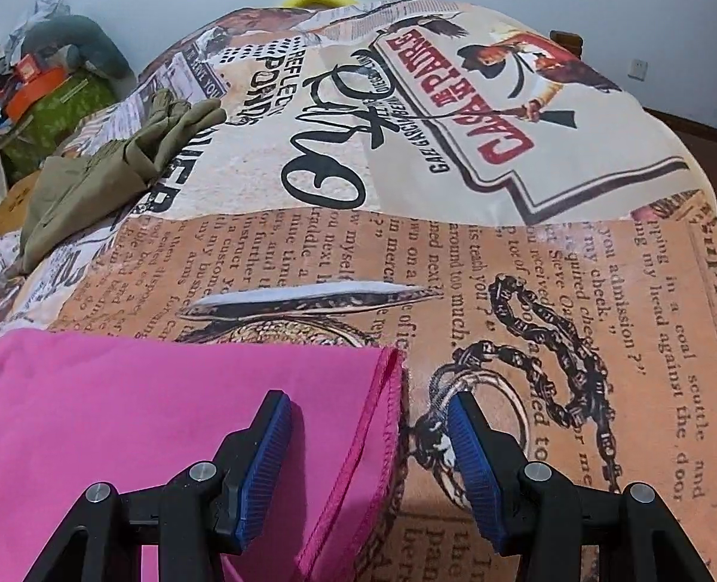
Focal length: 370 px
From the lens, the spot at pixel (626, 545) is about 4.6 cm away.
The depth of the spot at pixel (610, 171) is 18.6 cm.
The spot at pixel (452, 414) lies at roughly 10.8 cm from the camera.
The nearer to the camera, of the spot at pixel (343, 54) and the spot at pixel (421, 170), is the spot at pixel (421, 170).
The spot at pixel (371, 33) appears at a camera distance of 38.4 cm.
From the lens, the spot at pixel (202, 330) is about 17.6 cm away.
